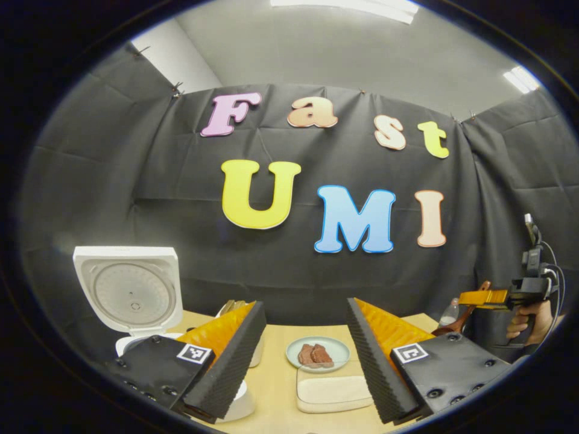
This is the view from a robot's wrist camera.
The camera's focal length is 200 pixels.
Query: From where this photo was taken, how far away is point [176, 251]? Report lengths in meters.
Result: ~0.789 m
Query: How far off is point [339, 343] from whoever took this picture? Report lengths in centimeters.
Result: ~53.5 cm
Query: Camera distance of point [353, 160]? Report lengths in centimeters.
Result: ~76.9 cm
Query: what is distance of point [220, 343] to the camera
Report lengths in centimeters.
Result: ~8.0 cm
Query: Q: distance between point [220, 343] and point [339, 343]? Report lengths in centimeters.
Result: ~66.3 cm
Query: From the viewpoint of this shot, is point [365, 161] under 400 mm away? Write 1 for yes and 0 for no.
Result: 0
